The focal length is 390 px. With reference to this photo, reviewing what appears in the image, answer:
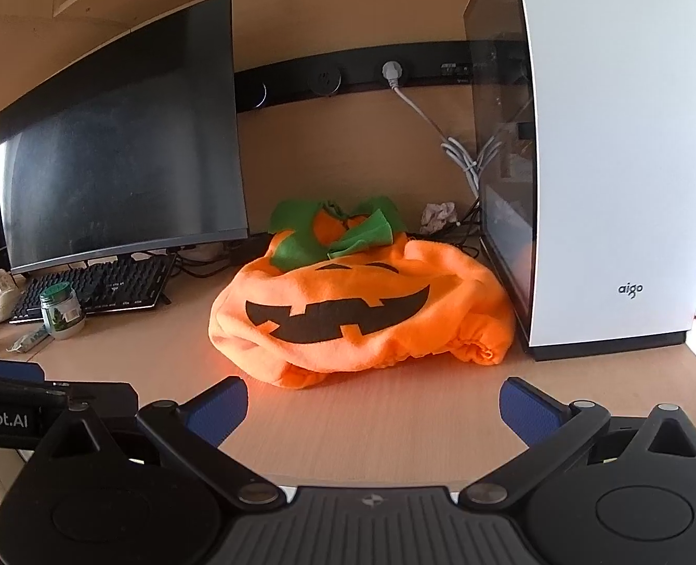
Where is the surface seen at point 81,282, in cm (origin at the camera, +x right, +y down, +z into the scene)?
(-52.7, -0.4, 63.5)

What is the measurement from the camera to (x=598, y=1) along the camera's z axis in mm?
201

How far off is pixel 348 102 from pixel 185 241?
374 millimetres

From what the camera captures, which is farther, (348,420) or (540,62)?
(348,420)

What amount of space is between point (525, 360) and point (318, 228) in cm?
39.9

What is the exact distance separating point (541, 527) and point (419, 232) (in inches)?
27.22

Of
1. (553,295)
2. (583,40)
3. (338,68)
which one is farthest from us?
(338,68)

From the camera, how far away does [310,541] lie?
4.4 cm

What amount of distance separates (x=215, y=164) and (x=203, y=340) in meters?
0.268

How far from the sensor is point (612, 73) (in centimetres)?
22.5

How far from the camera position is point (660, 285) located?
287mm

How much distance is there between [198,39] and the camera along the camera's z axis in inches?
19.29

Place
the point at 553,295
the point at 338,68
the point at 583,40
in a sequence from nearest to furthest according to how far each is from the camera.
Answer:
the point at 583,40, the point at 553,295, the point at 338,68

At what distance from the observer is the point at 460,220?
688 millimetres

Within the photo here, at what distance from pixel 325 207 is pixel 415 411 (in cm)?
43.3

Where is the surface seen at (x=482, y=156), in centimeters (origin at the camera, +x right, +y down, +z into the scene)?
(21.3, -20.5, 57.5)

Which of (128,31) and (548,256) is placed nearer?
(548,256)

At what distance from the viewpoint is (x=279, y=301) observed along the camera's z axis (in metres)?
0.401

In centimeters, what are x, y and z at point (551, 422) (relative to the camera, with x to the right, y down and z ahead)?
(5.4, 3.8, 8.9)

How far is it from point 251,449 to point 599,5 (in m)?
0.471

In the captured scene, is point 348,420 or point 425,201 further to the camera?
point 425,201

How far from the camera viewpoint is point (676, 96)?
21.5 cm

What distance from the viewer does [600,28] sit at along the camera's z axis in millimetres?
211
